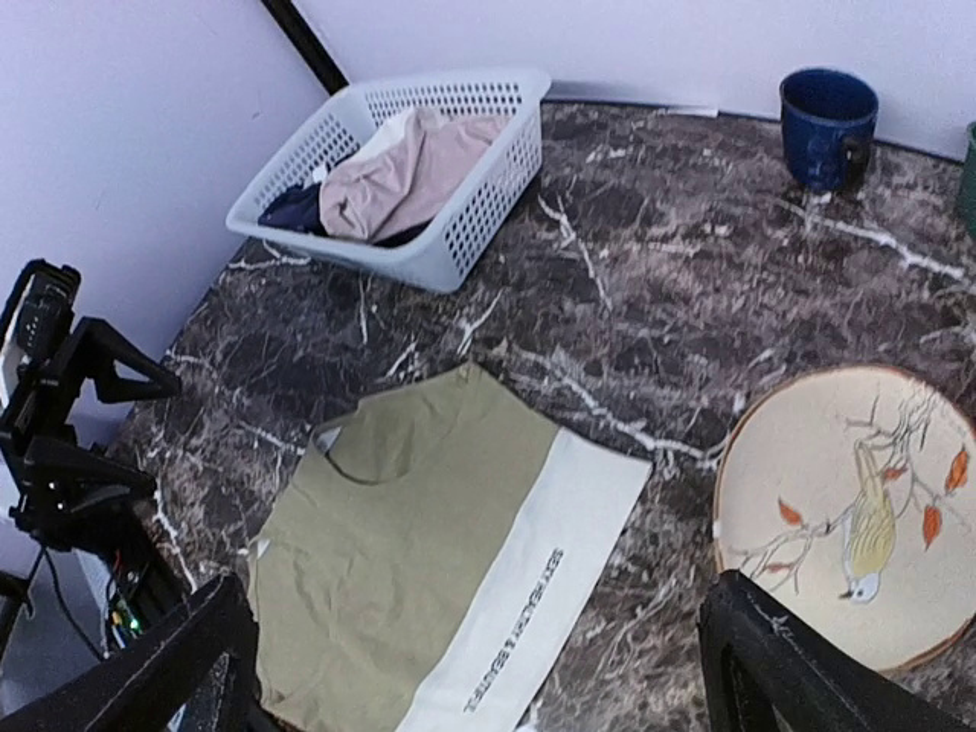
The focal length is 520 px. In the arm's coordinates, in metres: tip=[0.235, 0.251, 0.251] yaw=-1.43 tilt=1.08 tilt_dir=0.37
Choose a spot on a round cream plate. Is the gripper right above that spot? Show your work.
Round cream plate: at (845, 491)
Going straight down, the gripper lands at: (631, 650)
Offset right in the picture: about 0.152 m
Offset up in the picture: about 0.072 m
Picture right, in the arm's axes = (cos(yaw), sin(yaw)) = (cos(-1.43), sin(-1.43)) = (0.140, -0.990)
Picture up, in the arm's axes = (-sin(yaw), cos(yaw)) = (0.990, 0.140)
Move = offset right * picture right + offset up * picture up = 0.152 * (0.140, -0.990) + 0.072 * (0.990, 0.140) = (0.093, -0.140) m
Goal = tip + move = (0.235, 0.251) + (0.093, -0.140) = (0.328, 0.111) m
Distance to move = sqrt(0.093^2 + (-0.140)^2) = 0.168 m
Lined up (within 0.02 m)? 0.168 >= 0.02, so no
